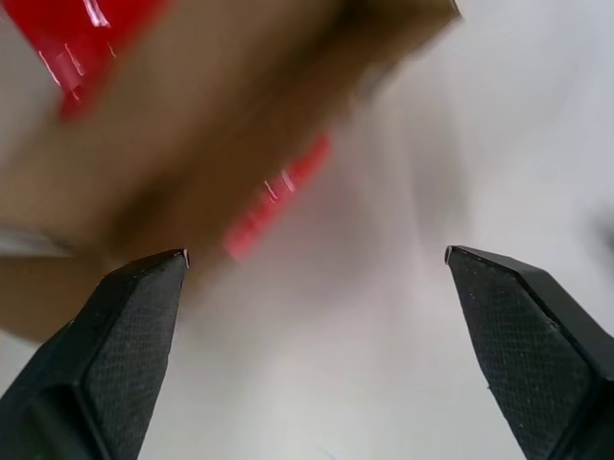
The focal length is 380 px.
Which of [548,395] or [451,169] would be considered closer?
[548,395]

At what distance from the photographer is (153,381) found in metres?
0.076

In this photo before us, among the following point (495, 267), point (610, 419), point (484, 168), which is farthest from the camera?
point (484, 168)

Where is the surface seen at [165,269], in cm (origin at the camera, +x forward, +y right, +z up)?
(8.6, -3.1, -0.9)

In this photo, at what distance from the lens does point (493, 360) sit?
0.079 metres

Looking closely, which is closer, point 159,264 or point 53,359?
point 53,359

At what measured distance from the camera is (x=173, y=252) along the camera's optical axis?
0.326 feet

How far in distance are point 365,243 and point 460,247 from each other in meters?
0.034

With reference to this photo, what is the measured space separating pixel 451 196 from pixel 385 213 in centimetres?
2.2

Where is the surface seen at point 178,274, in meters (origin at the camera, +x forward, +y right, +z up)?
(0.095, -0.031, -0.012)

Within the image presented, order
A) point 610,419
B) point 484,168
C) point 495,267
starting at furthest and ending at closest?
point 484,168 → point 495,267 → point 610,419

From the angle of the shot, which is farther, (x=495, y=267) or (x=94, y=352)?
(x=495, y=267)

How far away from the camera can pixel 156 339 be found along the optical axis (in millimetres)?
78

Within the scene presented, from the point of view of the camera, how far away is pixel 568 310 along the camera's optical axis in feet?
0.214

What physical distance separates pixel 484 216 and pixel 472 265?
0.040 m

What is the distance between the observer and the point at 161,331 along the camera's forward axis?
3.23 inches

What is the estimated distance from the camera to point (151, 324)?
7.6 centimetres

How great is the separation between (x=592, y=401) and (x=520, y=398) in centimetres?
1.5

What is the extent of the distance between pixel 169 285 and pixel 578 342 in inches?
3.19

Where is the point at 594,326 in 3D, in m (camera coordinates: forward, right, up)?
(0.063, 0.049, -0.016)

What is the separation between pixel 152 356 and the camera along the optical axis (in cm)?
7.6

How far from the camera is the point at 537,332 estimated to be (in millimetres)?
66

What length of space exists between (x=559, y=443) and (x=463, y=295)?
3.7 centimetres
